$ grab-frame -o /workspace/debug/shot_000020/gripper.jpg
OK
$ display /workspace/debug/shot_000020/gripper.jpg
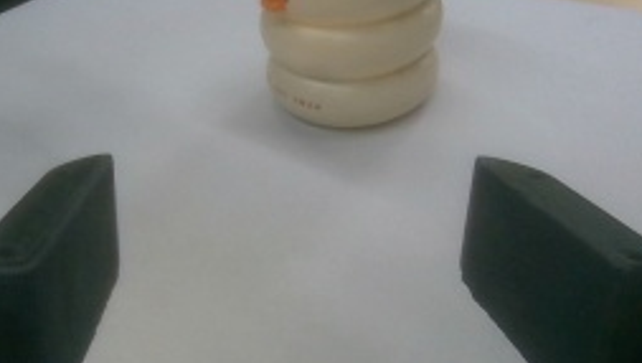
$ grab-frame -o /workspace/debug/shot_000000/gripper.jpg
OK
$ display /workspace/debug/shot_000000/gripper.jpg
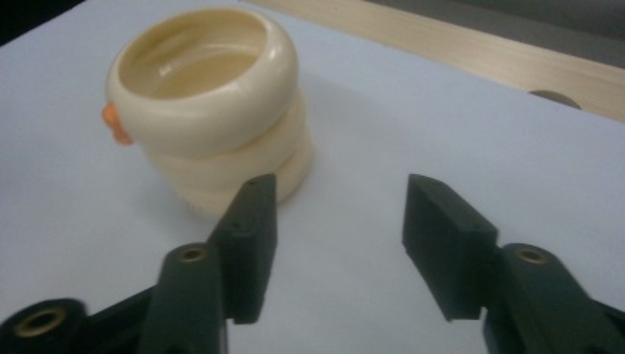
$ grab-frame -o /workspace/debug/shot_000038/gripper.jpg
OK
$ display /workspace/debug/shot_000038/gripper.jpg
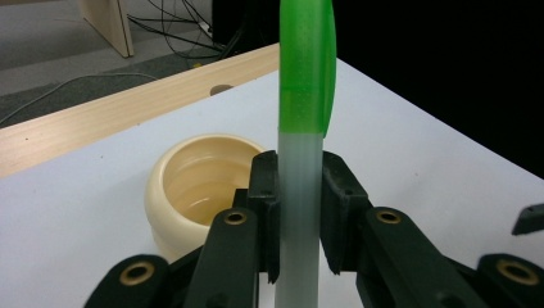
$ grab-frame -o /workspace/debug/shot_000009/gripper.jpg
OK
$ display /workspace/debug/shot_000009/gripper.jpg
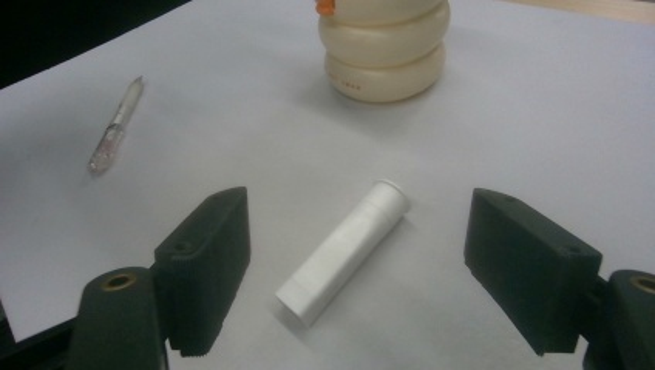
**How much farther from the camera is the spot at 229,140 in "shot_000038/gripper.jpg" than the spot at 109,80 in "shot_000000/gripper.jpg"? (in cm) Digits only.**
6.4

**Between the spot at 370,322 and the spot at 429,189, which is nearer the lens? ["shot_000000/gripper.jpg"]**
spot at 429,189

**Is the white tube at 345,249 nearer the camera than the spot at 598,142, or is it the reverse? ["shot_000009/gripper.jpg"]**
white tube at 345,249

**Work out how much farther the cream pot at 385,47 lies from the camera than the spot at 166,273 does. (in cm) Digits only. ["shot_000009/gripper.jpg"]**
16.9

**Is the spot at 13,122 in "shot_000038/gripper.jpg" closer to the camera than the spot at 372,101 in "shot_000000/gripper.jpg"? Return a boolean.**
False

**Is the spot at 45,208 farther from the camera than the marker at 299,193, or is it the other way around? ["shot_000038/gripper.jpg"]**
spot at 45,208

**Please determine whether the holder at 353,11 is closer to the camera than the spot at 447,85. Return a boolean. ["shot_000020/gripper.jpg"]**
True

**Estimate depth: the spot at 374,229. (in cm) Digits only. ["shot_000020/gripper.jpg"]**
26.6

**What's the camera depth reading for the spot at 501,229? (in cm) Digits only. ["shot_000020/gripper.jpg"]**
9.5

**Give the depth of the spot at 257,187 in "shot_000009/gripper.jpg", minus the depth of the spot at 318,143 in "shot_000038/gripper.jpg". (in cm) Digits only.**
15.4

